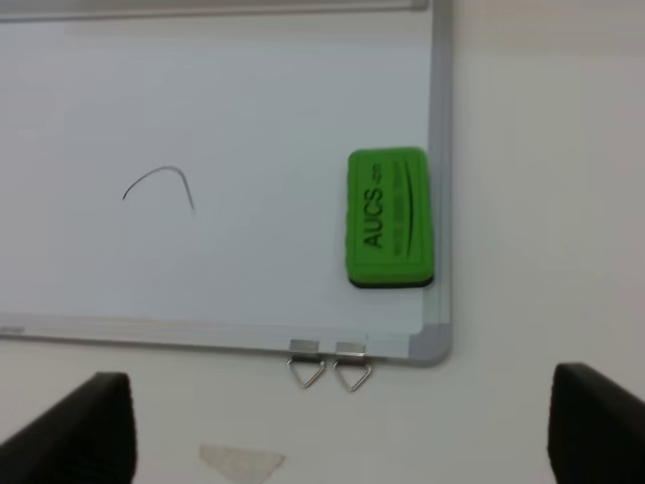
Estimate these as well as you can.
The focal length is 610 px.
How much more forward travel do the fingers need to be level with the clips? 241 mm more.
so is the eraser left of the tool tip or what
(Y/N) N
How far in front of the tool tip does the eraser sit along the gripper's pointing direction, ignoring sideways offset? Roughly 306 mm ahead of the tips.
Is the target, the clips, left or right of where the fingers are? The answer is right.
